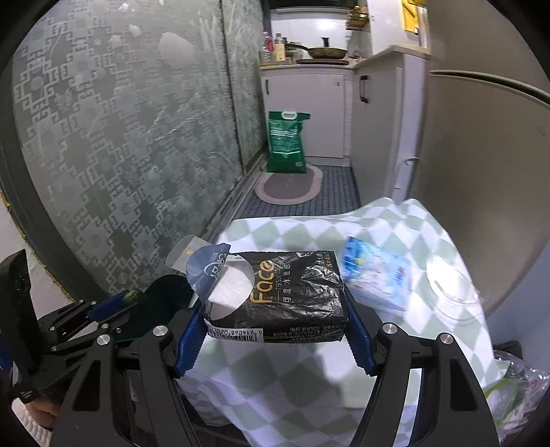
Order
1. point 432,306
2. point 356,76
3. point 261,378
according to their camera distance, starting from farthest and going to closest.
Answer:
point 356,76, point 432,306, point 261,378

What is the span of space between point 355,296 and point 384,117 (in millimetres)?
596

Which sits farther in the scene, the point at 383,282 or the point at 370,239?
the point at 370,239

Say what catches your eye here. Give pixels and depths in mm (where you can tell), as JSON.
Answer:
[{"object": "blue-white plastic packet", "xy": [378, 275], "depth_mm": 160}, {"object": "plastic trash bag", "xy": [516, 395]}, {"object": "clear plastic lid", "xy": [450, 289]}, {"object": "black tissue pack", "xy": [285, 296], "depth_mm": 96}, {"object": "checked tablecloth", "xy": [309, 361], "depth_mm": 127}]

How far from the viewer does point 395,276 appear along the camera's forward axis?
0.158 m

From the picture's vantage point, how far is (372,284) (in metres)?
0.155

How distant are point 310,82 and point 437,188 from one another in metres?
1.114

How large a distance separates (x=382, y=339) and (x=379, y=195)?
65.1cm

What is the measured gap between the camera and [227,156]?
89.2cm

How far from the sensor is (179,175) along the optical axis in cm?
58.7

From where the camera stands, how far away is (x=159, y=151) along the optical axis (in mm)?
482

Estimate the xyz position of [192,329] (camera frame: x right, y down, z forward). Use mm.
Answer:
(-35, 42, 79)

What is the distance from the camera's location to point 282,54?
1.022 m

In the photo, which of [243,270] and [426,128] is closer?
[243,270]

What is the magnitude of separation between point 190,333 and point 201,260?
4.2 cm

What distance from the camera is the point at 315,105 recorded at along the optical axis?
116.7cm

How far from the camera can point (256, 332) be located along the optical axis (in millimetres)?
87

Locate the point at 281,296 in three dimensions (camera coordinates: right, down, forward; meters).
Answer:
(0.003, 0.030, 0.096)
